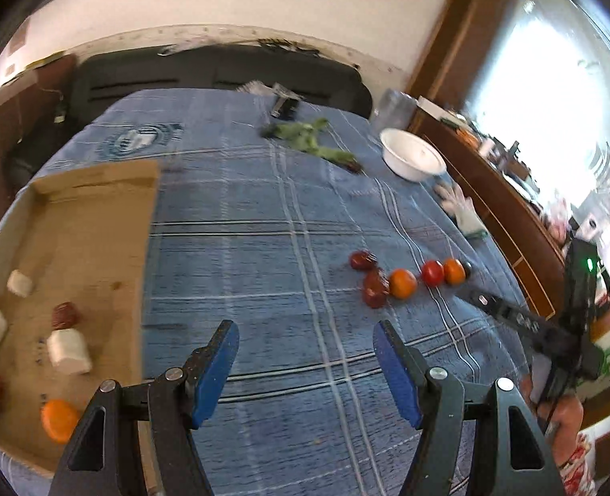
What's the z-distance of the blue plaid cloth at (267, 230) from the camera?
(A) 49.7 cm (B) 25.9 cm (C) 13.5 cm (D) 7.0 cm
(B) 25.9 cm
Which is farther from the spot the photo was taken from, pixel (328, 83) or the large orange at (453, 271)?
(A) the large orange at (453, 271) (B) pixel (328, 83)
(B) pixel (328, 83)
How much more depth does pixel (391, 143) have than pixel (247, 334)?
(A) 47.5 cm (B) 29.2 cm
(B) 29.2 cm
